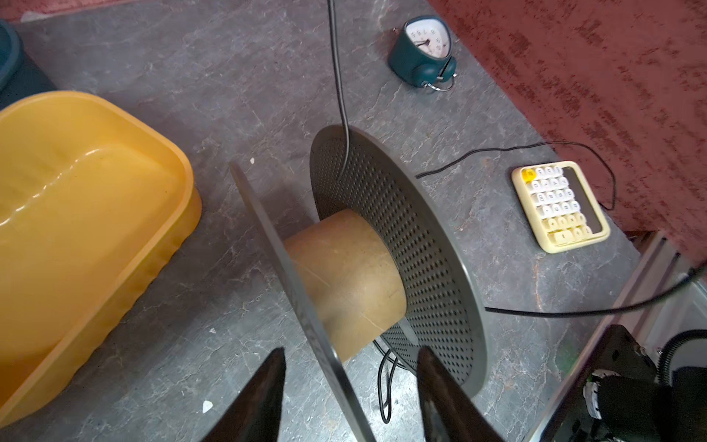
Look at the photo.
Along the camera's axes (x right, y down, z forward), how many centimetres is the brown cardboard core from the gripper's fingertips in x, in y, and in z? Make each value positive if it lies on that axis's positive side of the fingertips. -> (-0.3, -2.6, 5.3)
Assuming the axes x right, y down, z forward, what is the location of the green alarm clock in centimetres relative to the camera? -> (10.4, -21.9, 36.6)
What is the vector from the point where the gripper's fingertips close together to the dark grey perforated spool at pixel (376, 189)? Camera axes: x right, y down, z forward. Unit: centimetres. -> (1.5, -6.6, 4.2)
